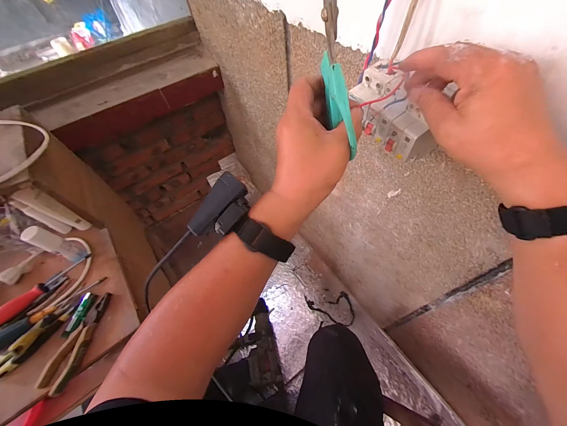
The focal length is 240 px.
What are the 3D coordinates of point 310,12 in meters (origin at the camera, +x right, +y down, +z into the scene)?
(0.042, -0.312, 0.381)

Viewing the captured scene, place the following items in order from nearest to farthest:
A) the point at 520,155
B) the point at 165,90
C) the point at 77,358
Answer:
the point at 520,155
the point at 77,358
the point at 165,90

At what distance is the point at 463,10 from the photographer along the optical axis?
0.234m

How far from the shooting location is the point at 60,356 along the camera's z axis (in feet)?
1.485

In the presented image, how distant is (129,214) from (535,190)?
3.692 feet

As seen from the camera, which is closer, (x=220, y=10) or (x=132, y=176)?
(x=220, y=10)

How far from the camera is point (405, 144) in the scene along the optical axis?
0.939ft

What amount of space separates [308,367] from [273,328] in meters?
0.409

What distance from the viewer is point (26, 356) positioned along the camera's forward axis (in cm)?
45.9

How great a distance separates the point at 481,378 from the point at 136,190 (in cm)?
123.5

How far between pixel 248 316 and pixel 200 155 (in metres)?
0.972

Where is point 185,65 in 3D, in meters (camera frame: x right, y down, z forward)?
(-0.327, -0.491, 0.815)

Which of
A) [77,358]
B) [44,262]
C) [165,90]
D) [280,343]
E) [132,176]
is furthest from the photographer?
[132,176]

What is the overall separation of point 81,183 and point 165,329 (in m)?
0.655

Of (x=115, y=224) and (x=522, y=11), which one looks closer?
(x=522, y=11)

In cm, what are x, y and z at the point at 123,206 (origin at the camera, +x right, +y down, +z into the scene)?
(-60.5, -2.5, 92.3)

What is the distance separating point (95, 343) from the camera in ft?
1.536

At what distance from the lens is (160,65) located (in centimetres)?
80.4

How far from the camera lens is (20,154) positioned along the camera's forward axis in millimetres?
519

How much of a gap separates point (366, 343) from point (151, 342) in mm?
826

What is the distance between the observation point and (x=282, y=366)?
84.0 centimetres

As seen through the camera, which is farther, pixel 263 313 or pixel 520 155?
pixel 263 313

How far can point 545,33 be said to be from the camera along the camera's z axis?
201mm
